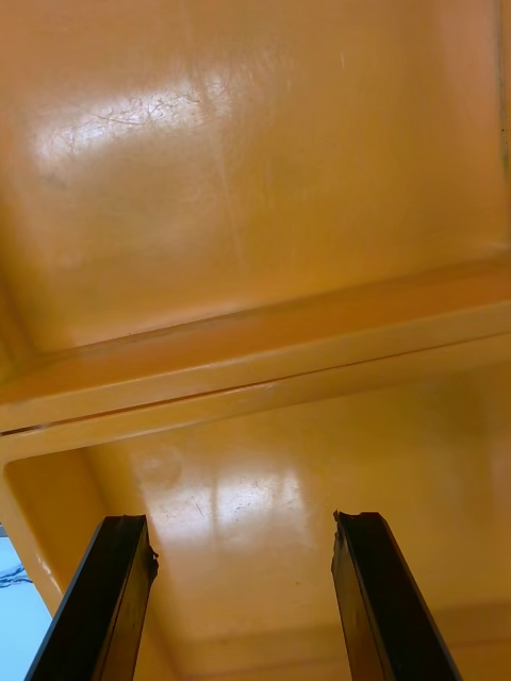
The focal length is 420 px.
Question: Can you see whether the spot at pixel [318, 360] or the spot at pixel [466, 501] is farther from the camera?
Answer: I think the spot at pixel [466, 501].

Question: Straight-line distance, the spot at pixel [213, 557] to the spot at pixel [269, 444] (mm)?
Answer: About 109 mm.

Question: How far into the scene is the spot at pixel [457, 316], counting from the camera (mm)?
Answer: Its depth is about 186 mm.

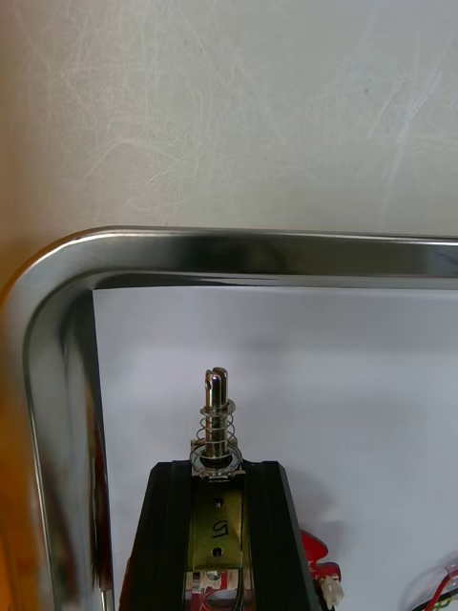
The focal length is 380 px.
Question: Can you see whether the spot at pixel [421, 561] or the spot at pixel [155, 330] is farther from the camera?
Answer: I think the spot at pixel [421, 561].

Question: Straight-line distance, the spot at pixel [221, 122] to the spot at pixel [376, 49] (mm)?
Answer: About 54 mm.

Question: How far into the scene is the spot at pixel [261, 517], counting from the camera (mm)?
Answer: Its depth is about 81 mm.

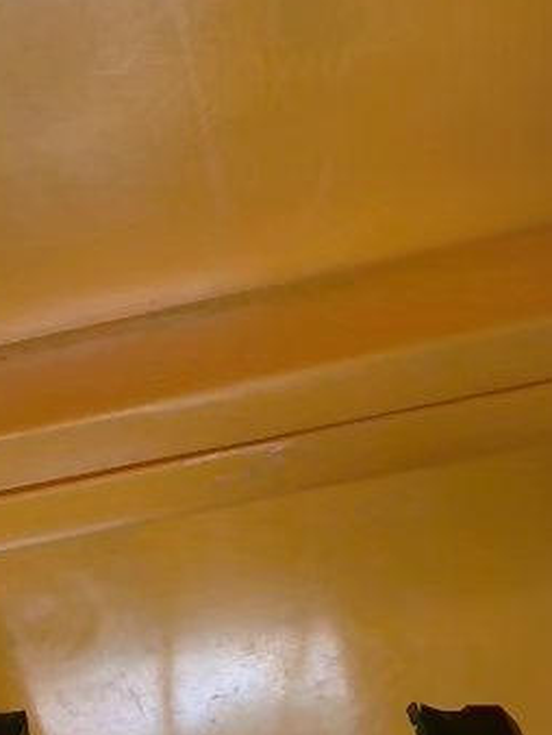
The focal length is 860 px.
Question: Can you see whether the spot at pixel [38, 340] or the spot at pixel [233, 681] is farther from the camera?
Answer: I think the spot at pixel [233, 681].

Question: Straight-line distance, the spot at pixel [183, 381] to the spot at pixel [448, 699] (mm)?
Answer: About 170 mm.

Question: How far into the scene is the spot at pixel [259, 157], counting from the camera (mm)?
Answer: Its depth is about 245 mm.

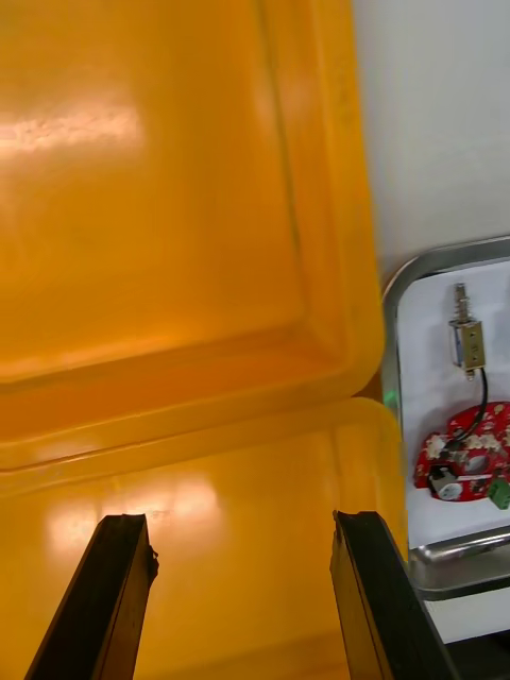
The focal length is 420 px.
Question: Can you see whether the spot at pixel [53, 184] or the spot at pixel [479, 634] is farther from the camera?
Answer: I think the spot at pixel [479, 634].

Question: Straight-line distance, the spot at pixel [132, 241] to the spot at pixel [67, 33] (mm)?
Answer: About 102 mm.

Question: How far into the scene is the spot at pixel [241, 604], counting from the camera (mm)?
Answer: Its depth is about 317 mm.

